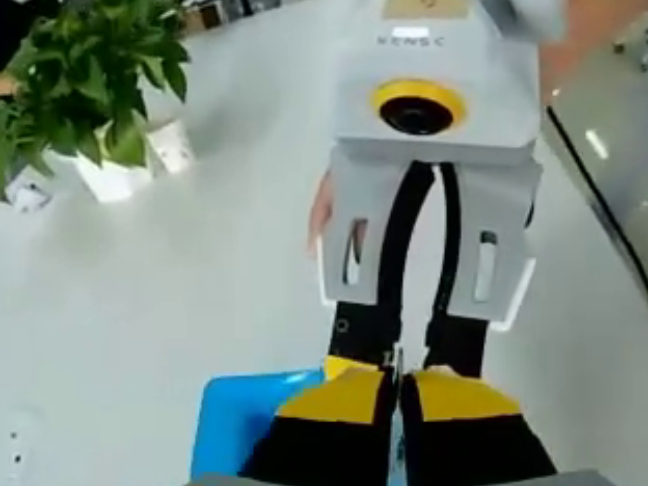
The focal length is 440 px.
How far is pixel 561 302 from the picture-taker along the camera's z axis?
30.5 cm

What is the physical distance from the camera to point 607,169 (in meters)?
0.352

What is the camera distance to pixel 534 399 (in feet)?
0.852

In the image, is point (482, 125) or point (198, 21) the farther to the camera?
point (198, 21)

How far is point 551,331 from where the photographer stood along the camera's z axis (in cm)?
29.1

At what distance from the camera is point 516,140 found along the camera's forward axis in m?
0.136

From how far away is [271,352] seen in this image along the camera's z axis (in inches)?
14.34

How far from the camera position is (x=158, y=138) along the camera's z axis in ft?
2.045

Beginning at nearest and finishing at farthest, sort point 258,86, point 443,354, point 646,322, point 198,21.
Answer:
point 443,354, point 646,322, point 258,86, point 198,21

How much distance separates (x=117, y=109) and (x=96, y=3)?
0.166m

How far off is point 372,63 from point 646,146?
0.326 meters

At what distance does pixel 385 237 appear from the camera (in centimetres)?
16.8

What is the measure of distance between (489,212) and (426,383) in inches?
2.98

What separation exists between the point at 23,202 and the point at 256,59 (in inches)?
26.18

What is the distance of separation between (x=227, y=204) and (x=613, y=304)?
0.447 m

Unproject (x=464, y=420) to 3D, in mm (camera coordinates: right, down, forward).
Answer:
(28, 39, 86)

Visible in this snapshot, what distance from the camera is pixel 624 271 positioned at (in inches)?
11.79

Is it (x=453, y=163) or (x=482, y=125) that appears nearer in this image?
(x=482, y=125)

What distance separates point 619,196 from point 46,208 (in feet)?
3.024

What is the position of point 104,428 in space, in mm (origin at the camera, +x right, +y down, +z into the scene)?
(-205, 175, 344)

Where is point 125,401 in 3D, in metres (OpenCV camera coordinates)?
(-0.187, 0.152, 0.363)

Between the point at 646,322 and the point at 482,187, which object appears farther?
the point at 646,322

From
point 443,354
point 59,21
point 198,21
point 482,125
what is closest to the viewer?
point 482,125
